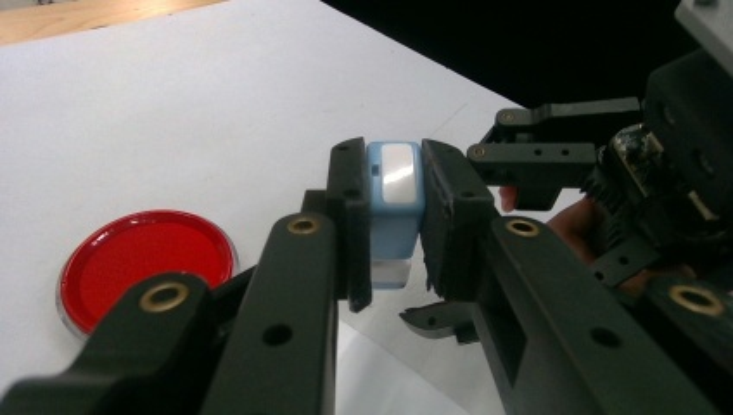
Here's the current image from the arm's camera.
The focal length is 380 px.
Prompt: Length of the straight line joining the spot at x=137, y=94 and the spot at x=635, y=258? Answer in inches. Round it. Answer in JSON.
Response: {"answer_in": 13}

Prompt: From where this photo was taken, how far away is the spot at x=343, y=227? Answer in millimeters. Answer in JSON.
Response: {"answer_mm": 87}

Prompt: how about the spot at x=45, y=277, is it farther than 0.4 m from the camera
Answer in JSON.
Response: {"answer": false}

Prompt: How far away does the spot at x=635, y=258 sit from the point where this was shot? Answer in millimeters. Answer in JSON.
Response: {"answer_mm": 130}

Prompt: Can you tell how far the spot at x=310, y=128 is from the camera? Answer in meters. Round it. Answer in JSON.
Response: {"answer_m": 0.31}

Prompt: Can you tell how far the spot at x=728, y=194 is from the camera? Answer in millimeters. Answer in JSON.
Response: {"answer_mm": 117}

